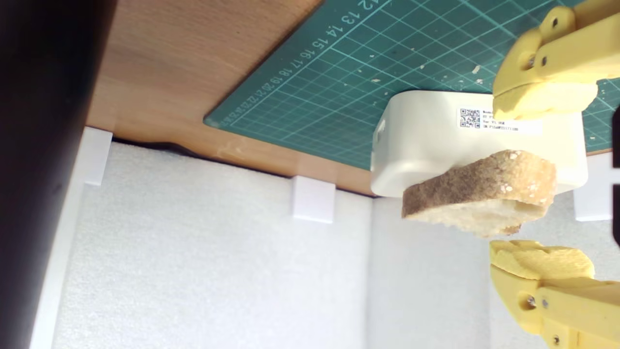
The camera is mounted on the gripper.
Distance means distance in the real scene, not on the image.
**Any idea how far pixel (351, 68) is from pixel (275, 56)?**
0.053 m

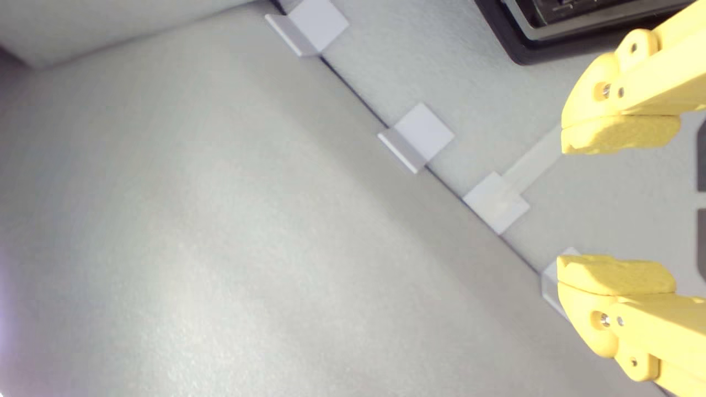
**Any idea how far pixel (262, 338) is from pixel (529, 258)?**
0.419 m

